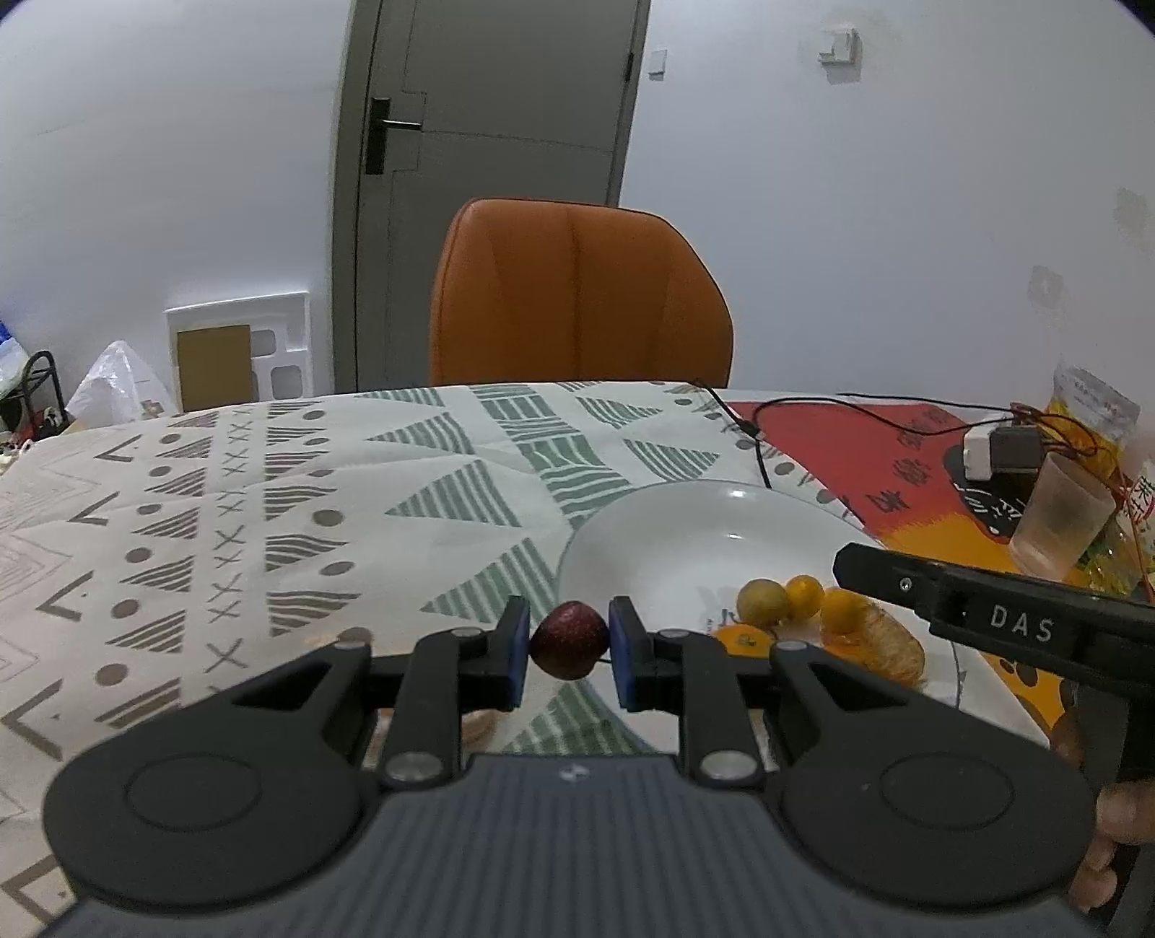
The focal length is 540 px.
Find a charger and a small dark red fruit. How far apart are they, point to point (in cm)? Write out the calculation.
Charger: at (1000, 452), depth ~ 46.5 cm
Small dark red fruit: at (569, 643), depth ~ 12.6 cm
Offset in the image plane ~ 49.1 cm
Depth offset = 46.5 - 12.6 = 33.9 cm
Straight-line distance = sqrt(offset in the image plane**2 + depth offset**2) = sqrt(49.1**2 + 33.9**2) = 59.7 cm
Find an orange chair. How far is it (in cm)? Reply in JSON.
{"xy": [578, 296], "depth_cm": 75.8}
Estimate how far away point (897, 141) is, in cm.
69.0
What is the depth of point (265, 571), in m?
0.248
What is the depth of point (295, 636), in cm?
21.8
